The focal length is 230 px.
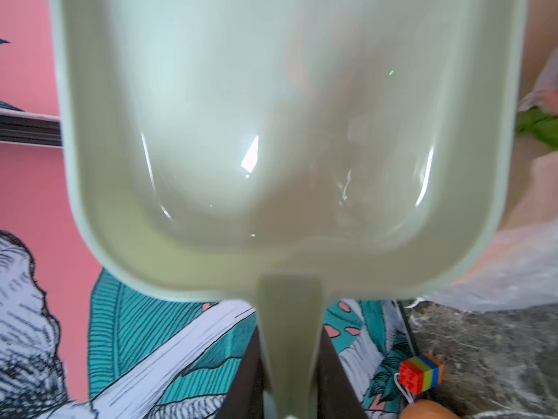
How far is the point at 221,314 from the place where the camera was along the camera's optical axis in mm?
405

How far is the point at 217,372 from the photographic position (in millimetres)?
367

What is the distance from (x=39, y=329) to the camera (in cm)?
32.2

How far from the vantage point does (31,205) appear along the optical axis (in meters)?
0.379

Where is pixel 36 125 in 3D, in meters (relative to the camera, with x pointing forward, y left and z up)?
(0.416, 0.411, 0.134)

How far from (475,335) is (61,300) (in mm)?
607

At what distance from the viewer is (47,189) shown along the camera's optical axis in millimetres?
397

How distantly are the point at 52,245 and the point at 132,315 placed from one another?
154 millimetres

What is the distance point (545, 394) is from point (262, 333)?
17.28 inches

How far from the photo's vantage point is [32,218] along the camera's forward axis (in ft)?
1.221

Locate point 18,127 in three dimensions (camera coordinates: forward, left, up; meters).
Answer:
(0.407, 0.431, 0.128)

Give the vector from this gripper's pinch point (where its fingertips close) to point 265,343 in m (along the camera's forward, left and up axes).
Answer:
(-0.023, 0.008, 0.011)

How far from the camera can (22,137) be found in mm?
411

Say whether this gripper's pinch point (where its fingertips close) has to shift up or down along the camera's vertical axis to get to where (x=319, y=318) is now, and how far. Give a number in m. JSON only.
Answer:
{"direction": "up", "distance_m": 0.019}

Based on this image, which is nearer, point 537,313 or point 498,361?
point 537,313

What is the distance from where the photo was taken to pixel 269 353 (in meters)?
0.072

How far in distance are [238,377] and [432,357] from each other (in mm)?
491

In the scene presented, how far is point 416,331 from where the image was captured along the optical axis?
17.54 inches

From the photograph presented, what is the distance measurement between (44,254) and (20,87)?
0.821 ft

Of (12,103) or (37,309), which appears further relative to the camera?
(12,103)

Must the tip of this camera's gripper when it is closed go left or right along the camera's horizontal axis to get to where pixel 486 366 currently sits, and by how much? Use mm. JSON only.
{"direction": "right", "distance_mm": 306}

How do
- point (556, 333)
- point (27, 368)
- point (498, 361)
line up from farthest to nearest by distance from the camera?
point (498, 361)
point (27, 368)
point (556, 333)

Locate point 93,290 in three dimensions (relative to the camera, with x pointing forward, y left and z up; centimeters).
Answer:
(35.9, 26.9, -11.0)

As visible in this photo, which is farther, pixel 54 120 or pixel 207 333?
pixel 54 120

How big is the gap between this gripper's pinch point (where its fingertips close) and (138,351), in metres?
0.349

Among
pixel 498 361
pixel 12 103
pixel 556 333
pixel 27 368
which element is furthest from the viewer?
pixel 12 103

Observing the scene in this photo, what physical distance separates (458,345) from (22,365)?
1.994ft
